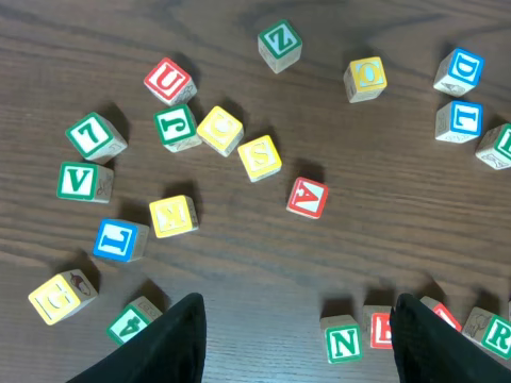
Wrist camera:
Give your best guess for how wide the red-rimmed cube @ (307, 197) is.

0.031 m.

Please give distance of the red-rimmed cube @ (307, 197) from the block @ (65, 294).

0.210 m.

